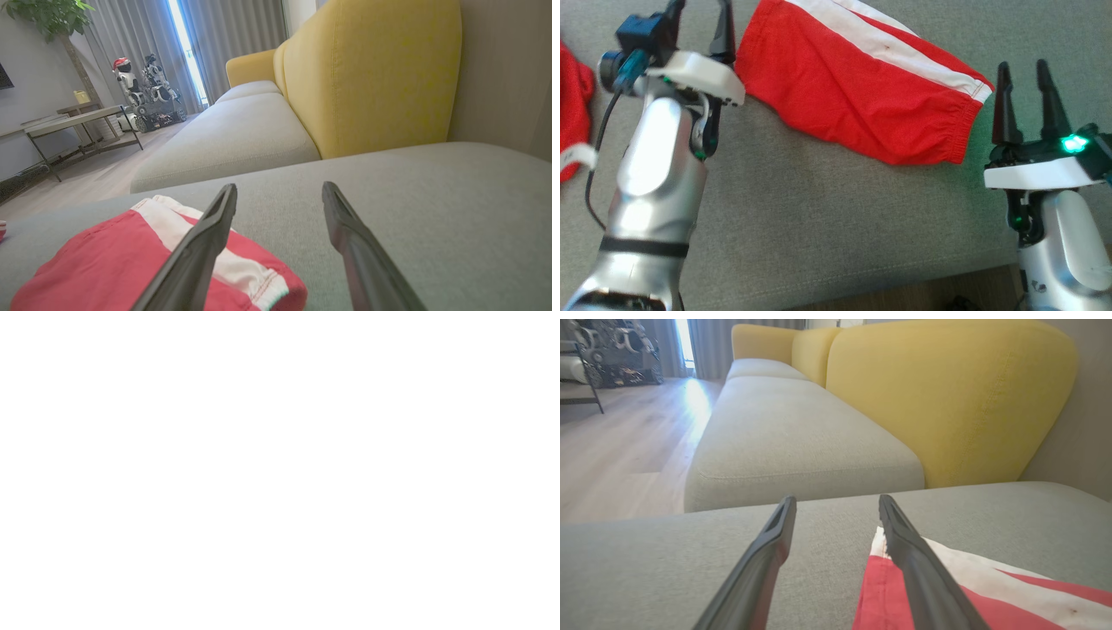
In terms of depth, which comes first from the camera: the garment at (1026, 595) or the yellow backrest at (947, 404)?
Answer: The garment.
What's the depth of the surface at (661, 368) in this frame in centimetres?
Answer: Approximately 235.5 cm.
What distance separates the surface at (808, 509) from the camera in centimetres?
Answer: Approximately 27.4 cm.
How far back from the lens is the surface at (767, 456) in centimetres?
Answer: Approximately 42.8 cm.
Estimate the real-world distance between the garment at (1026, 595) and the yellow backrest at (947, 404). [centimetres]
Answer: Approximately 47.0 cm.
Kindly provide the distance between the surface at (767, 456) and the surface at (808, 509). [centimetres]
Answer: Approximately 20.6 cm.
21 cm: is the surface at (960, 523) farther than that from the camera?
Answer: Yes.
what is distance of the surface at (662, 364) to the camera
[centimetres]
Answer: Approximately 261.5 cm.
